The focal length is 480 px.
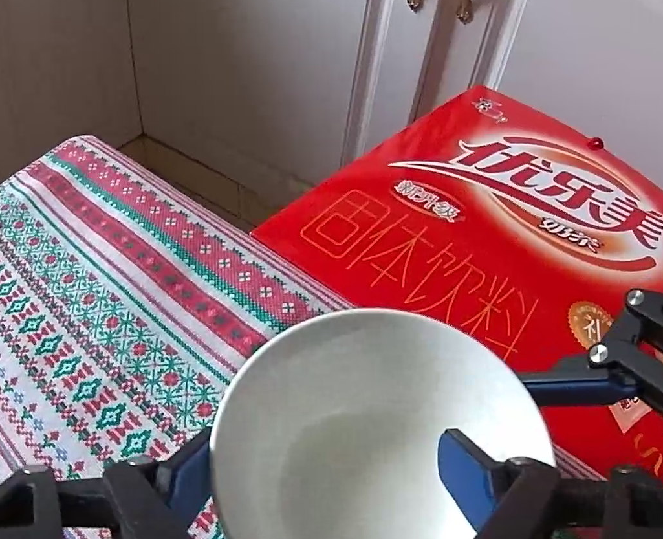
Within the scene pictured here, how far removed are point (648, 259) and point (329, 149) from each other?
550 millimetres

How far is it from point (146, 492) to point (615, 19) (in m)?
0.582

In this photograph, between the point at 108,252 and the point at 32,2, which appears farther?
the point at 32,2

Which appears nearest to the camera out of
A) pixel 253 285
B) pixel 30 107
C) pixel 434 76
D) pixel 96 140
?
pixel 253 285

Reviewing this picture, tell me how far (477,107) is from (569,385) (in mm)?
345

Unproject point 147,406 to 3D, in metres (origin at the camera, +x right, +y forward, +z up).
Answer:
(-0.080, 0.193, -0.058)

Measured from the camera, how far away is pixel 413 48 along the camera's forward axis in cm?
57.6

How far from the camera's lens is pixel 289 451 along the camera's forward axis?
6.11 inches

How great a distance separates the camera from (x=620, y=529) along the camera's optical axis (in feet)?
0.192

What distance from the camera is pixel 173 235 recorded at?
25.7cm

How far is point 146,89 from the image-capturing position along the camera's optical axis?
37.77 inches

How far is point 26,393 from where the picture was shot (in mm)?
186

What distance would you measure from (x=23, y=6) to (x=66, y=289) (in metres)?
0.735

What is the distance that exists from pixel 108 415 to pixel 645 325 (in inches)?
8.74

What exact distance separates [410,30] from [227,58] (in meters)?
0.362

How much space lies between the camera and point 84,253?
245 mm

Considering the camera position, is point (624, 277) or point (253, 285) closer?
point (253, 285)

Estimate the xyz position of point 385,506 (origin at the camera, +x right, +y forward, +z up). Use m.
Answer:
(0.019, 0.156, -0.084)

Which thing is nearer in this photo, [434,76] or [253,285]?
[253,285]

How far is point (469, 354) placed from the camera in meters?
0.165

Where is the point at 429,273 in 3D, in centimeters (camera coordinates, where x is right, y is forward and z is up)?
(5.6, 27.5, -0.2)

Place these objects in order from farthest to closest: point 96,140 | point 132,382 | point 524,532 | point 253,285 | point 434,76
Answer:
point 434,76 > point 96,140 > point 253,285 > point 132,382 > point 524,532

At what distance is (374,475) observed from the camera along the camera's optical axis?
16.1cm
